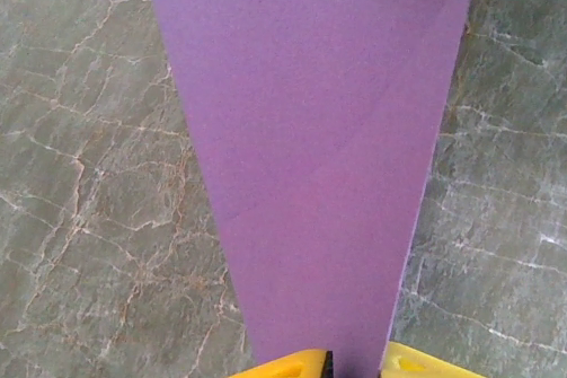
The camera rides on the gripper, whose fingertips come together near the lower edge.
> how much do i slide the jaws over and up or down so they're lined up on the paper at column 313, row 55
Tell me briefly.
Jog 10 mm left and 55 mm up.
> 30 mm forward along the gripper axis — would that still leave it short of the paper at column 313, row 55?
yes
